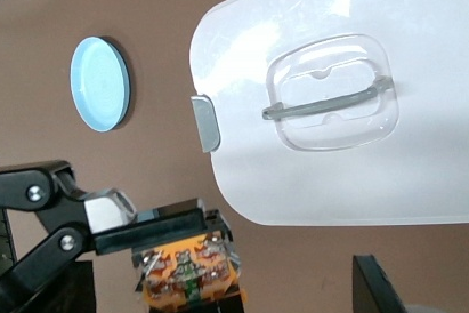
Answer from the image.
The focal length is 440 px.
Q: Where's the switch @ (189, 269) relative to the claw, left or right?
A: left
